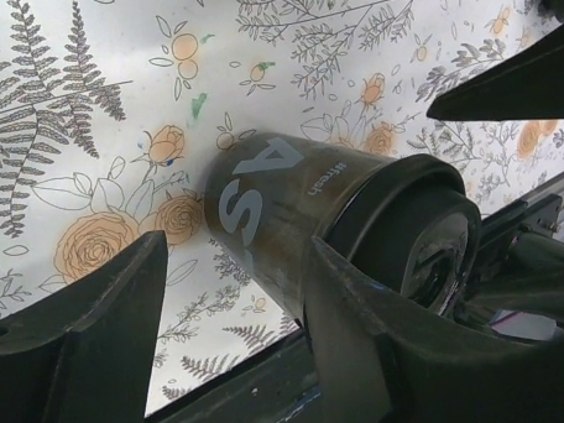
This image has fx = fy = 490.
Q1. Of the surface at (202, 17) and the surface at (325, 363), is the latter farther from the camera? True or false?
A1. False

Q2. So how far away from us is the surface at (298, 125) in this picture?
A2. Around 27 centimetres

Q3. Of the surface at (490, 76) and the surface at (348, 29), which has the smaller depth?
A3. The surface at (490, 76)

